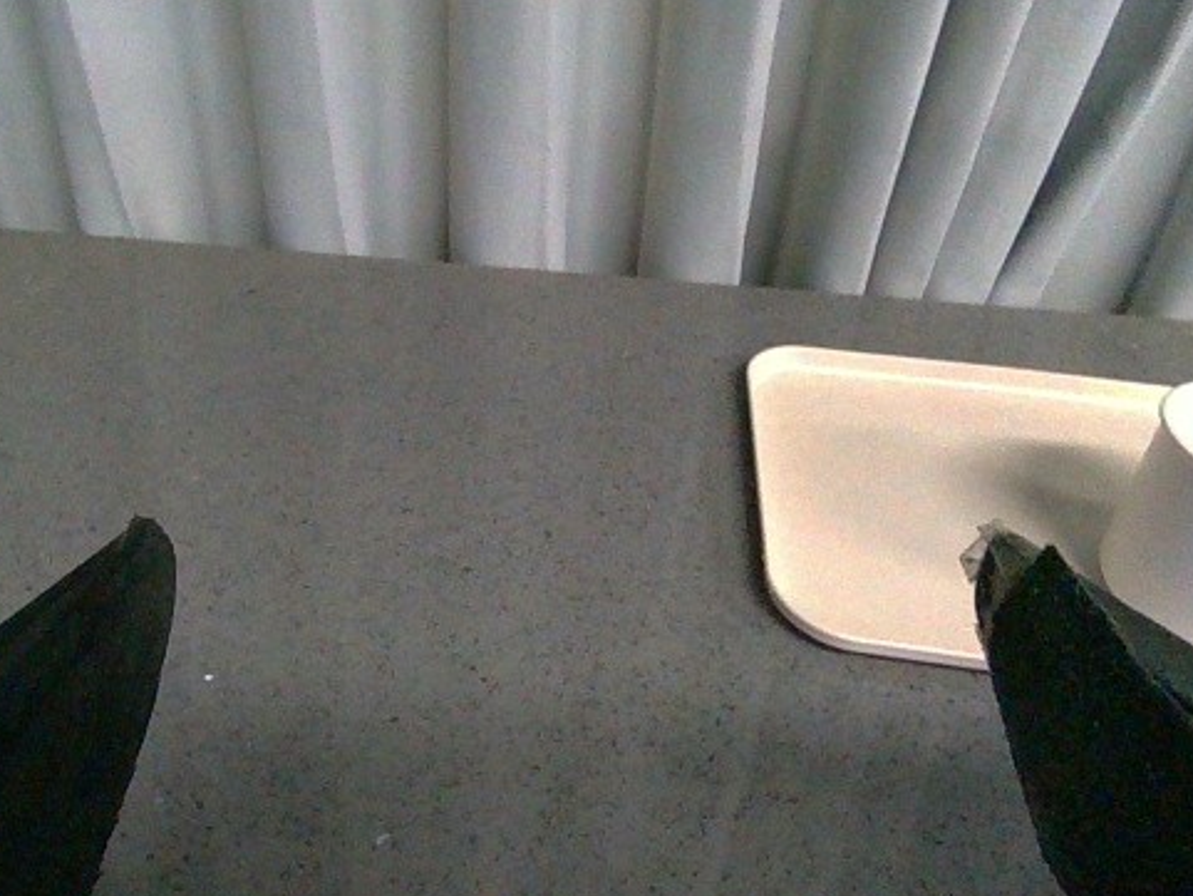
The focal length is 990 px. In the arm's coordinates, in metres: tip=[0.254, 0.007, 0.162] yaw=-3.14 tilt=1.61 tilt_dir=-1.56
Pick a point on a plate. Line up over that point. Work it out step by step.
Plate: pixel (901, 487)
Where the gripper would land: below the picture
Error right in the picture ≈ 0.205 m
Error up in the picture ≈ 0.316 m
Picture right, in the arm's axes = (cos(yaw), sin(yaw)) = (cos(-3.14), sin(-3.14)) = (-1.000, -0.002)
Picture up, in the arm's axes = (-sin(yaw), cos(yaw)) = (0.002, -1.000)
Move = error right × picture right + error up × picture up = 0.205 × (-1.000, -0.002) + 0.316 × (0.002, -1.000) = (-0.204, -0.316) m
Target = tip + move = (0.254, 0.007) + (-0.204, -0.316) = (0.050, -0.309) m
Length of the move = √((-0.204)² + (-0.316)²) = 0.376 m
Already lined up (within 0.02 m)? 0.376 ≥ 0.02, so no
